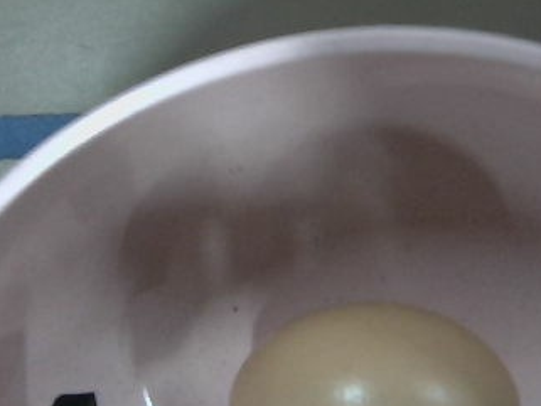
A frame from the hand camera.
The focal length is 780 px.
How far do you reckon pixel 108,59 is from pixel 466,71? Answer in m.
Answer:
I'd say 0.08 m.
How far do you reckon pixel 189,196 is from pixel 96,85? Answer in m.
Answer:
I'd say 0.03 m.
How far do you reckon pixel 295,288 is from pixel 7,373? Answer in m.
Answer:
I'd say 0.06 m.
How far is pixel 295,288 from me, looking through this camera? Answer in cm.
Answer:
The camera is 18 cm from pixel 295,288.
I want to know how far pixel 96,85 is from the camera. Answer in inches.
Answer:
It's 7 in away.
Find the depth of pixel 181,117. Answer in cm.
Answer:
Its depth is about 14 cm.
